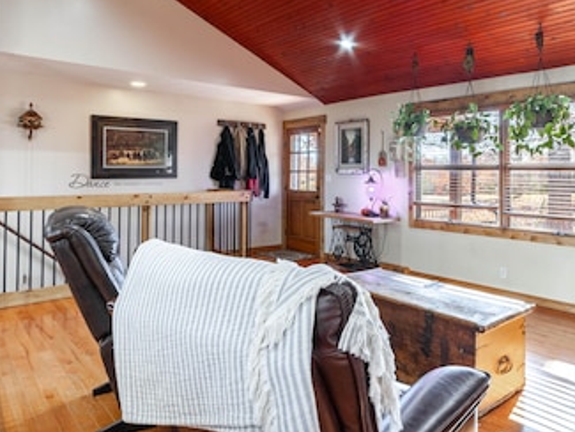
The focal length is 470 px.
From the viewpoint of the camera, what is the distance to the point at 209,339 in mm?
1143

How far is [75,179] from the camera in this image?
569 centimetres

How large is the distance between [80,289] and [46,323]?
2.58 meters

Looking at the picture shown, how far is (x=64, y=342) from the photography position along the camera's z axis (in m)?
3.91

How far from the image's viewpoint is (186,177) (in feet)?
21.5

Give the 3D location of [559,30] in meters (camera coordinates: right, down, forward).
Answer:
(2.29, -1.55, 3.53)

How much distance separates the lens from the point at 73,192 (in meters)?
5.68

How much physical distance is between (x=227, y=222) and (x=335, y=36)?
318cm

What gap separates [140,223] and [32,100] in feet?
5.86

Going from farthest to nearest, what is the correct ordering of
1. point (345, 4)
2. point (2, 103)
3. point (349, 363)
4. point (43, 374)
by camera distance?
point (2, 103) → point (345, 4) → point (43, 374) → point (349, 363)

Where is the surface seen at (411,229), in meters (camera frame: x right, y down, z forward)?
(1.54, 0.14, 5.65)

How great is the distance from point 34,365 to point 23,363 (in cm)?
9

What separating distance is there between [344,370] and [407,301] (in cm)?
189

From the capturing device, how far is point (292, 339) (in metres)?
1.01

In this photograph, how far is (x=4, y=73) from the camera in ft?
16.9

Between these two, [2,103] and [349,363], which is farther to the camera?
[2,103]

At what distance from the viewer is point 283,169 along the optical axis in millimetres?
7560

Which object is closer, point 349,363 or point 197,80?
point 349,363

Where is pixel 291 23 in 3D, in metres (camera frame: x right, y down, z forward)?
(0.05, -2.03, 4.74)

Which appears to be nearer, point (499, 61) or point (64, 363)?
point (64, 363)

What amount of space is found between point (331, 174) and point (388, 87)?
63.2 inches

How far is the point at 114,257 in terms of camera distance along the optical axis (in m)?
2.36

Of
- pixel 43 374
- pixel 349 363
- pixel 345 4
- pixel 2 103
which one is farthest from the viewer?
pixel 2 103
